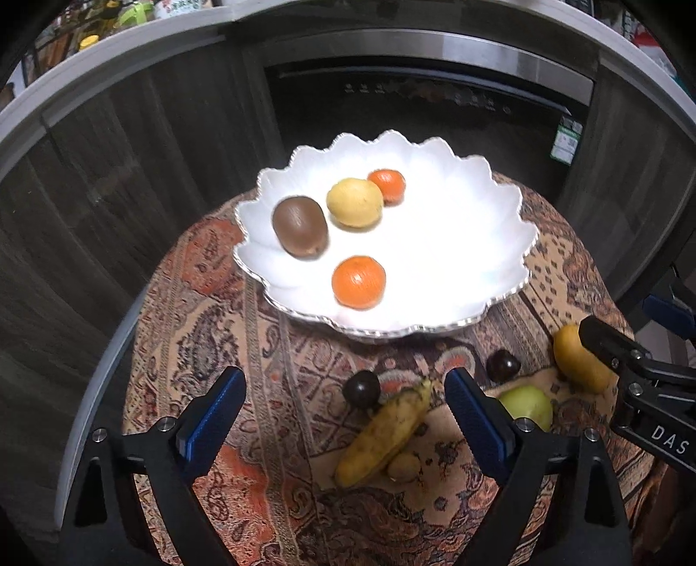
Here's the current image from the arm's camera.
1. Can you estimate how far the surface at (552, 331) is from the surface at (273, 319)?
Best guess: 27.4 centimeters.
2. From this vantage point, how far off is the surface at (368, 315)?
Close to 22.3 centimeters.
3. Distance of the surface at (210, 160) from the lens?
I'd estimate 40.7 centimeters.
